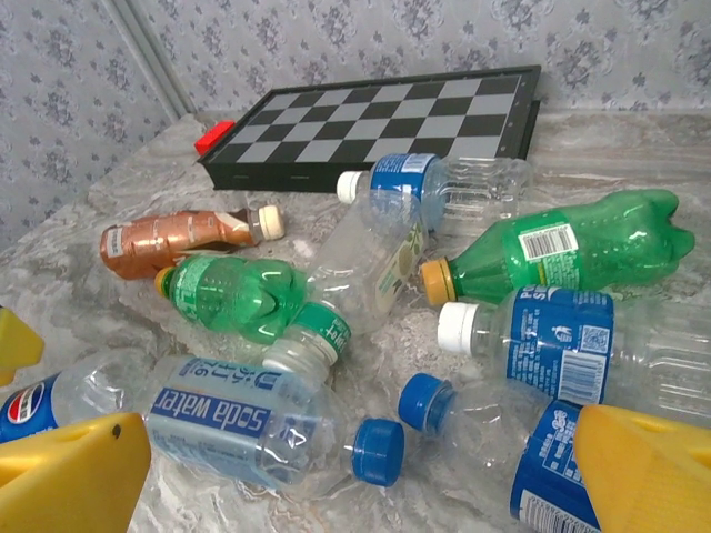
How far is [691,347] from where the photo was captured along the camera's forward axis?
191 mm

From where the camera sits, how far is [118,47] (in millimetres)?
699

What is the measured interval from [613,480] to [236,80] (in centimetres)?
75.5

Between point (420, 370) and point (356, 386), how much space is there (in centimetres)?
4.4

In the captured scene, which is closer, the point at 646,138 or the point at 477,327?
the point at 477,327

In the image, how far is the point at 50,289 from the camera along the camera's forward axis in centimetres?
47.3

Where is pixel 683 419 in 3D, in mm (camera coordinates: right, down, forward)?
(145, 67, 190)

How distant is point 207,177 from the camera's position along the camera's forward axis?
0.566 metres

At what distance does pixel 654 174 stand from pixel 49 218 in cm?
72.3

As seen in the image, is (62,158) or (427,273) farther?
(62,158)

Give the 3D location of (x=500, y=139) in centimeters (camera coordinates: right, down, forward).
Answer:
(12.6, -11.2, 37.9)

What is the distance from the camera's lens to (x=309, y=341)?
0.270 m

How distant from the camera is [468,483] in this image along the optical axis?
0.201 meters

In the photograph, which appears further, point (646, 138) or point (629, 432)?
point (646, 138)

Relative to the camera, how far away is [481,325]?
245 millimetres

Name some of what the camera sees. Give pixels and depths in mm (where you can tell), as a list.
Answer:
- brown bottle (178,239): 390 mm
- soda water bottle (239,421)
- blue-capped clear bottle (489,412)

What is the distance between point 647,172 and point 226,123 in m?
0.502

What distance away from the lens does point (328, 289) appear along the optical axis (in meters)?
0.287
